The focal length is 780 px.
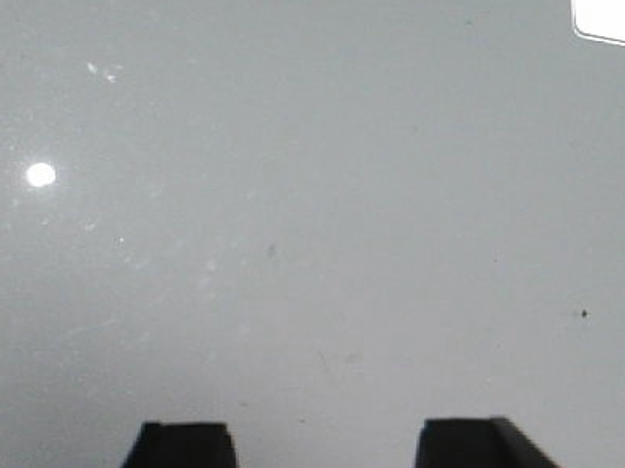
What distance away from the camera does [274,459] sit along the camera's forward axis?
316 millimetres

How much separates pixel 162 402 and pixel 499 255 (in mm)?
174

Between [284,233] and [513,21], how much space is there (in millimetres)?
197

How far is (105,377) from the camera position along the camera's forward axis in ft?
1.056

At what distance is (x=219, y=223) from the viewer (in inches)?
14.33

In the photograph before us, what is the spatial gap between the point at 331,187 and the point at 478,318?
0.310ft

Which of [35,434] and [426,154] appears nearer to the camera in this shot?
[35,434]

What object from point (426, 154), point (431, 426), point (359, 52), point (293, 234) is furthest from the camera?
point (359, 52)

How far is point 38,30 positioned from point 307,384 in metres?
0.227

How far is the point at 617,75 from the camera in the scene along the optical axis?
0.447 metres

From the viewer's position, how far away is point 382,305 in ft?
1.168

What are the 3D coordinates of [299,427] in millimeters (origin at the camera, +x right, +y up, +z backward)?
(-5, -81, -324)

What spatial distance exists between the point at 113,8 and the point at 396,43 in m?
0.152

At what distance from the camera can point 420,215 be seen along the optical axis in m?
0.382

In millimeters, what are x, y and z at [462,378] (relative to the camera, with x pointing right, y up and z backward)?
(67, -65, -345)

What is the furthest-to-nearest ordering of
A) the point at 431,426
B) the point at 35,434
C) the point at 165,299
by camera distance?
1. the point at 165,299
2. the point at 35,434
3. the point at 431,426

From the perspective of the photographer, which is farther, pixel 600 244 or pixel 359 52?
pixel 359 52

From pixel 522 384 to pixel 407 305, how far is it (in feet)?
0.204

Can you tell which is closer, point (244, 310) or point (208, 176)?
point (244, 310)

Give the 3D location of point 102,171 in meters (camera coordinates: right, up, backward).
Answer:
(-0.099, 0.029, -0.368)

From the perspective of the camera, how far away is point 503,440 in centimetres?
9.7

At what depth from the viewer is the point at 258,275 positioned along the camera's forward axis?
35.4 cm

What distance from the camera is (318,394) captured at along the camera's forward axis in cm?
33.2
